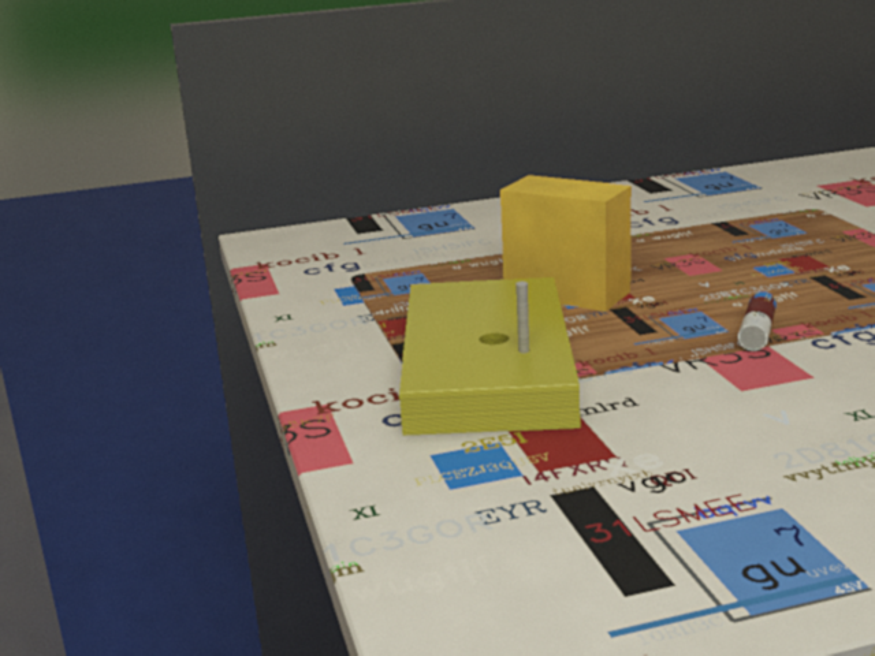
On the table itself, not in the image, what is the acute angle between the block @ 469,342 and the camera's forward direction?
2°
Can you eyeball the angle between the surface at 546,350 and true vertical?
90°
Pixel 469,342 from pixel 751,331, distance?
8.2 inches
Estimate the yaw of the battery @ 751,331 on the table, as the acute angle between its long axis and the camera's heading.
22°
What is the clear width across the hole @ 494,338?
0.9 inches
